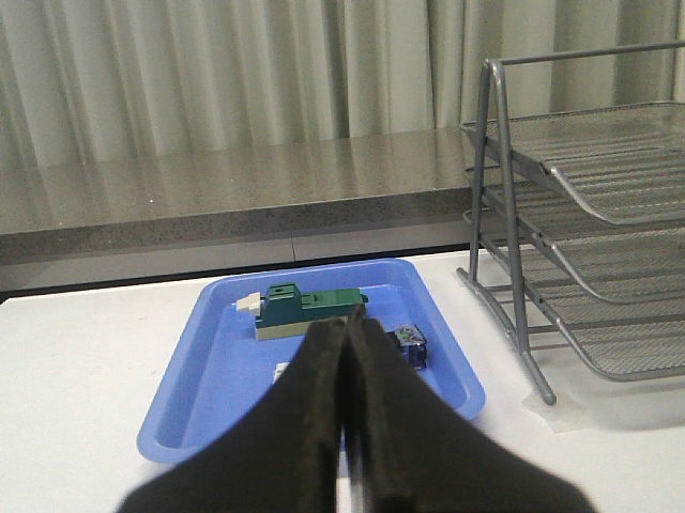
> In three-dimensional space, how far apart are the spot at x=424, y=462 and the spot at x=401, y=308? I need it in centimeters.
approx 54.3 cm
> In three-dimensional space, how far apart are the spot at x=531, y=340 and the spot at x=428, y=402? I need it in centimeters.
approx 46.9 cm
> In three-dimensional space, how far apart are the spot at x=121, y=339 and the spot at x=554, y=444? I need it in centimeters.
approx 46.5 cm
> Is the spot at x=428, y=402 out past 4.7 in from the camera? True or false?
False
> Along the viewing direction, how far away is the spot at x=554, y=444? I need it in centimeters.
I'd say 38.4 cm.
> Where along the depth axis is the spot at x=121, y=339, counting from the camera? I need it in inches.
The camera is 23.8 in from the spot at x=121, y=339.
